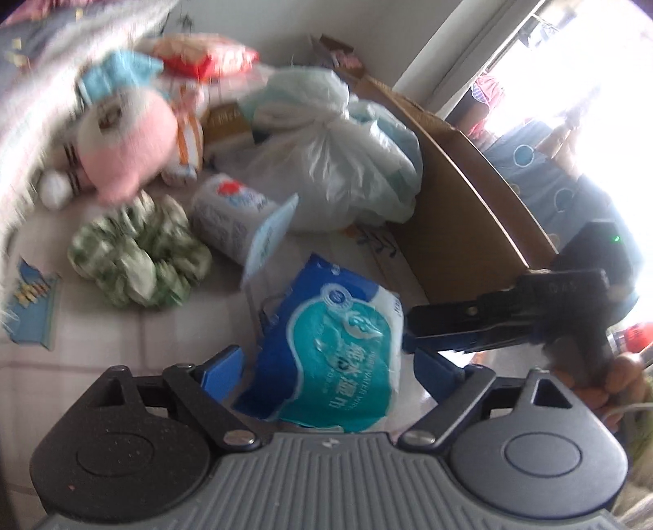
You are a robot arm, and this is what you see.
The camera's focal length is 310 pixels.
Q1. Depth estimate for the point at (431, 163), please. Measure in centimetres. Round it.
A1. 32 centimetres.

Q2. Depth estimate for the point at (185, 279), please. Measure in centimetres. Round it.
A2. 18 centimetres.

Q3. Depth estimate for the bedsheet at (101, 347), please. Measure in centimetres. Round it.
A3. 14 centimetres.

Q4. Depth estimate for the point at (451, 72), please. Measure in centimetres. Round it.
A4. 148 centimetres.

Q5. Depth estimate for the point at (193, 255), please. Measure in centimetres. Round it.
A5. 18 centimetres.

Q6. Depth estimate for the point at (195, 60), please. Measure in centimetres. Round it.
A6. 35 centimetres.

